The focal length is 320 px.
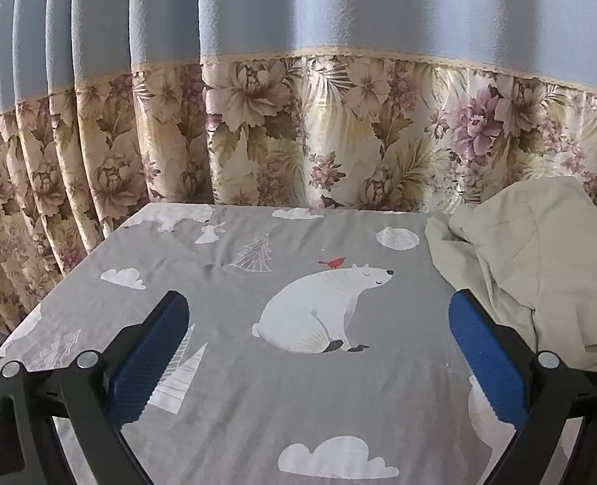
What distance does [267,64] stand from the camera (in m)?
0.488

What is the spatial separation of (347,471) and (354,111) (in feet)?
1.421

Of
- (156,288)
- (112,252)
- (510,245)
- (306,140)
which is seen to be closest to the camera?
(510,245)

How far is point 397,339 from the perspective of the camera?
0.906ft

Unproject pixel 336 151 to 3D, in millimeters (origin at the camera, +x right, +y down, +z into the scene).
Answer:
(56, -134, 458)

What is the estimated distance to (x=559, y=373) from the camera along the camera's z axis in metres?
0.054

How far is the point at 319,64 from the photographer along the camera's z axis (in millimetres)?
396

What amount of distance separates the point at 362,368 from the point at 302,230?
0.238 m

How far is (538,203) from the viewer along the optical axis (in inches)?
11.47

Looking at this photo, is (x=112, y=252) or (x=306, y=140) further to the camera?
(x=306, y=140)

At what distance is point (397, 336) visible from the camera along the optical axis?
278mm

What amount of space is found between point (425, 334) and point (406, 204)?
0.376 metres

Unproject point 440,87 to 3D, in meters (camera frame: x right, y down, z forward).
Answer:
(0.243, -0.260, 0.457)

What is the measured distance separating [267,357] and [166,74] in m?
0.470

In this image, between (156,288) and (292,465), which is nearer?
(292,465)

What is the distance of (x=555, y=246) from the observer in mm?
246

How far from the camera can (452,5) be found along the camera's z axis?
0.359 meters

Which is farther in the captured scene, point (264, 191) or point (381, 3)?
point (264, 191)

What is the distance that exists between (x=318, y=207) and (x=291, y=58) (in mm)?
258

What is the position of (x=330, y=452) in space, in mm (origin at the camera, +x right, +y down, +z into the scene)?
(20, 150, 189)

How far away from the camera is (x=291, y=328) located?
298 millimetres

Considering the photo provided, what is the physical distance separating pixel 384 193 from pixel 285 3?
0.374 metres

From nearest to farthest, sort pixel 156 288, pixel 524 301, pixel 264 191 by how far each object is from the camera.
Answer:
pixel 524 301 → pixel 156 288 → pixel 264 191
